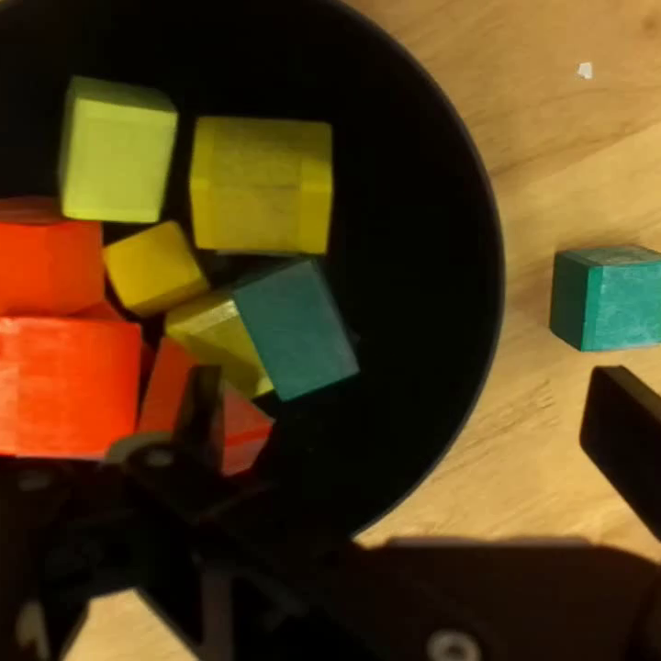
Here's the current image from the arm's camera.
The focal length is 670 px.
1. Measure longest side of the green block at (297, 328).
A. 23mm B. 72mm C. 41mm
C. 41mm
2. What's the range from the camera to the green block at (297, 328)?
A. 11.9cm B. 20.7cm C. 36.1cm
B. 20.7cm
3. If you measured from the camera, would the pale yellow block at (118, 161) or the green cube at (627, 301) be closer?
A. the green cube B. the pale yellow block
B. the pale yellow block
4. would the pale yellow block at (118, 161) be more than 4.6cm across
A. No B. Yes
A. No
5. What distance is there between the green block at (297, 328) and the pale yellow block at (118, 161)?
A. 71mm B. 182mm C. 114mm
A. 71mm
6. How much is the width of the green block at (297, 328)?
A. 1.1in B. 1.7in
A. 1.1in
